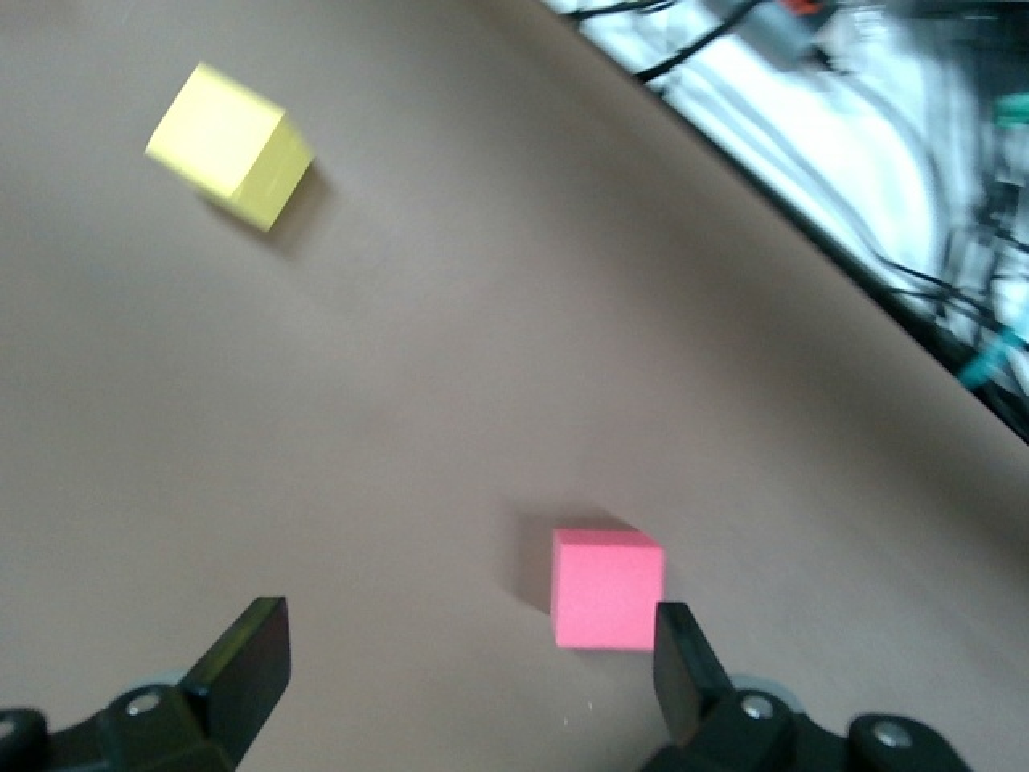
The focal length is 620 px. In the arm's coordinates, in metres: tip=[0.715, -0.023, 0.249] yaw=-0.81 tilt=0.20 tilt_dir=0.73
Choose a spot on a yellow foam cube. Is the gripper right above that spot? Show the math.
Yellow foam cube: pixel (230, 143)
Where the gripper would land: (497, 511)
Offset right in the picture ≈ -0.158 m
Offset up in the picture ≈ 0.226 m
Picture right, in the arm's axes = (cos(yaw), sin(yaw)) = (cos(-0.81), sin(-0.81)) = (0.689, -0.724)
Picture up, in the arm's axes = (-sin(yaw), cos(yaw)) = (0.724, 0.689)
Move = offset right · picture right + offset up · picture up = -0.158 · (0.689, -0.724) + 0.226 · (0.724, 0.689) = (0.055, 0.270) m
Target = tip + move = (0.715, -0.023) + (0.055, 0.270) = (0.770, 0.247) m
Distance to move = √(0.055² + 0.270²) = 0.276 m
Lined up (within 0.02 m)? 0.276 ≥ 0.02, so no
